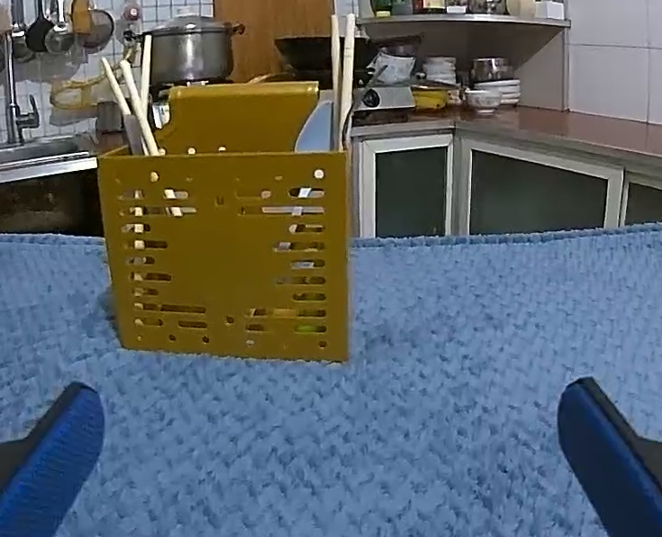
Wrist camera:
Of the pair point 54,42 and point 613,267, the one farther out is point 54,42.
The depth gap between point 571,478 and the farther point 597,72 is 137 centimetres.
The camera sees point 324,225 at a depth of 31 centimetres.
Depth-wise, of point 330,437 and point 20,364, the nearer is point 330,437.
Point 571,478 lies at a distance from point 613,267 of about 29 centimetres.
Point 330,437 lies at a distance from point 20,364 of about 21 centimetres.
